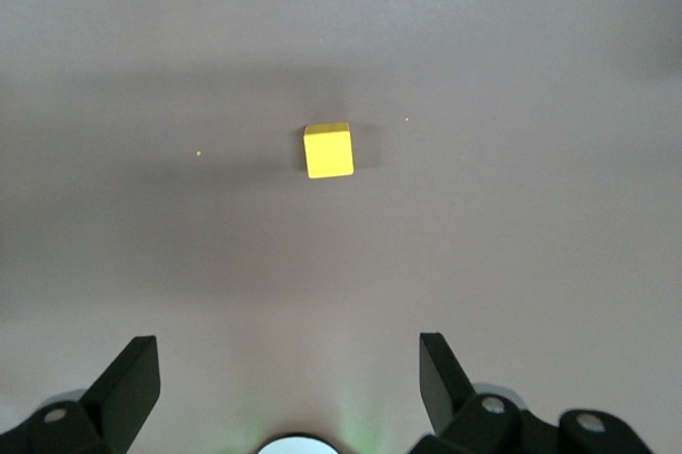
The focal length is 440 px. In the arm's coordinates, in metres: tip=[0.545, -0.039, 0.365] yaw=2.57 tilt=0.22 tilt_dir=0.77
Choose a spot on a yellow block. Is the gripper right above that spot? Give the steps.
Yellow block: pixel (327, 142)
Where the gripper would land: (320, 138)
Gap right in the picture ≈ 0.008 m
Gap up in the picture ≈ -0.005 m
Picture right, in the arm's axes = (cos(yaw), sin(yaw)) = (cos(2.57), sin(2.57)) = (-0.841, 0.541)
Picture up, in the arm's axes = (-sin(yaw), cos(yaw)) = (-0.541, -0.841)
Move = gap right * picture right + gap up * picture up = 0.008 * (-0.841, 0.541) + (-0.005) * (-0.541, -0.841) = (-0.004, 0.009) m
Target = tip + move = (0.545, -0.039) + (-0.004, 0.009) = (0.541, -0.030) m
Length of the move = sqrt((-0.004)^2 + 0.009^2) = 0.010 m
Lined up (within 0.02 m)? 0.010 < 0.02, so yes
